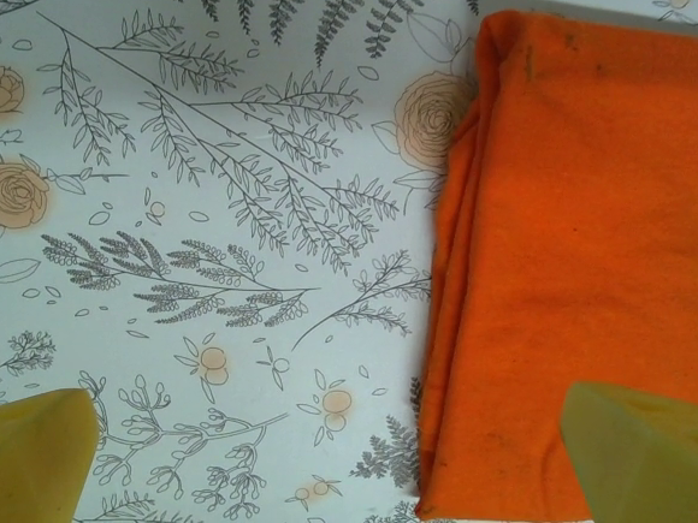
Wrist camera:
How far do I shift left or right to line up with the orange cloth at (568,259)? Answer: right 10.3 cm
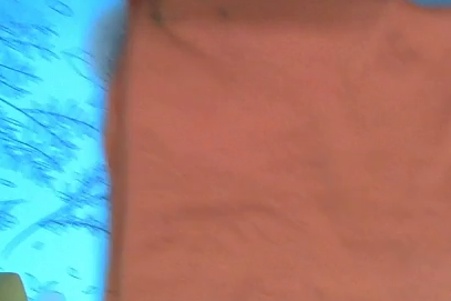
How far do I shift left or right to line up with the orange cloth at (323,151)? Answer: right 4.4 cm
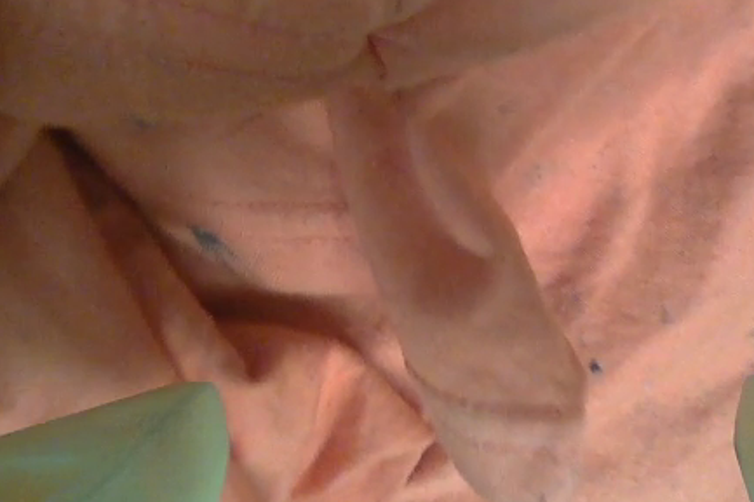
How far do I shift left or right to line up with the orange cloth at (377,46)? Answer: left 1.7 cm
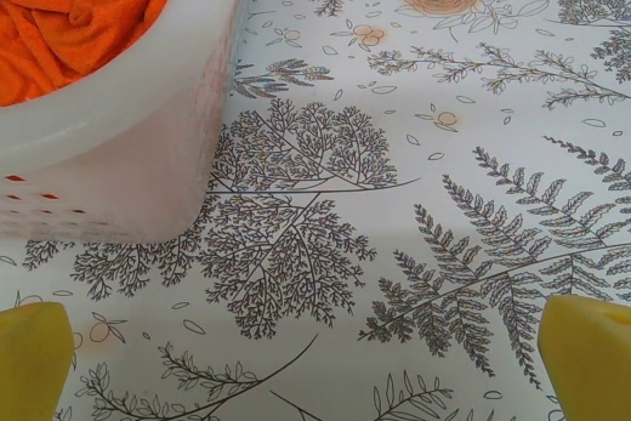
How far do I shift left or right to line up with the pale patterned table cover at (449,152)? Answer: right 6.1 cm
